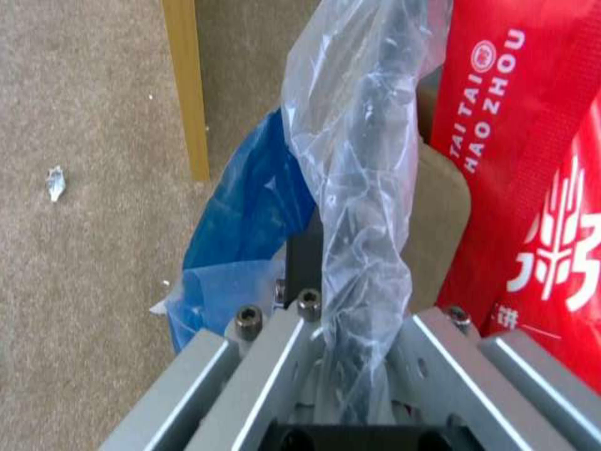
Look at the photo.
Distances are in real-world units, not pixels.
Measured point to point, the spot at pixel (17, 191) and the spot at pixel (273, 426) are 479 millimeters apart.
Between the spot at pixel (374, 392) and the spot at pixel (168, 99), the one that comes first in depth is the spot at pixel (374, 392).
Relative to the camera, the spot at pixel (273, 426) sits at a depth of 67 millimeters.
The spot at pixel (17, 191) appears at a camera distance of 384 millimeters.
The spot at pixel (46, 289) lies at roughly 360 millimeters from the camera.
